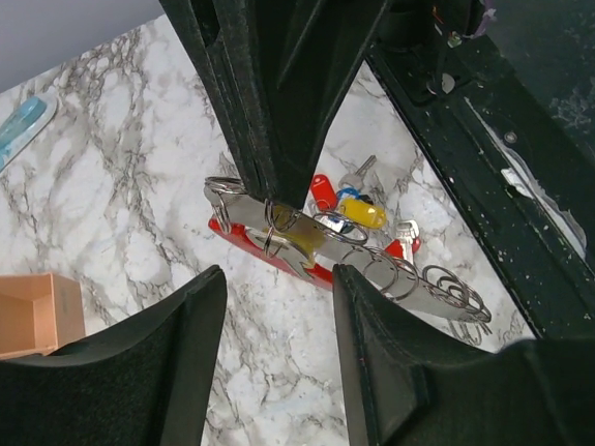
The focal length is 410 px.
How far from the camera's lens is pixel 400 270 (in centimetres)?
16.9

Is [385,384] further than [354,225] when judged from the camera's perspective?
No

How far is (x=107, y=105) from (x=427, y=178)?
45.1 centimetres

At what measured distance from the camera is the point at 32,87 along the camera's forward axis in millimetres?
630

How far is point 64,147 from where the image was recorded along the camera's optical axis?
1.840 ft

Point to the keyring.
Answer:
(241, 208)

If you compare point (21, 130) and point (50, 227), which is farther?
point (21, 130)

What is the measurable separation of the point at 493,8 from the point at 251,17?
0.491 meters

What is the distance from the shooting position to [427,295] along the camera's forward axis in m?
0.179

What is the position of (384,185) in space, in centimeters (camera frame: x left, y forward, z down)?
(-9.1, 42.7, -3.9)

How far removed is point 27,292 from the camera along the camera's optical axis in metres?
0.450

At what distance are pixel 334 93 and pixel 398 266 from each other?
77mm

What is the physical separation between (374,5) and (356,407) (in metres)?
0.120

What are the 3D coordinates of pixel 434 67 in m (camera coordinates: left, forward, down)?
(-0.156, 0.461, -0.177)

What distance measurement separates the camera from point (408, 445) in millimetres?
63

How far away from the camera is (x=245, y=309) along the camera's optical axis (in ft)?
1.342

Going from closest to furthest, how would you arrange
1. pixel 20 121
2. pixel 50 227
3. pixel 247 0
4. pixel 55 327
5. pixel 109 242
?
1. pixel 247 0
2. pixel 55 327
3. pixel 109 242
4. pixel 50 227
5. pixel 20 121

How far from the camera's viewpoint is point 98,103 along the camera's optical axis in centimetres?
57.9
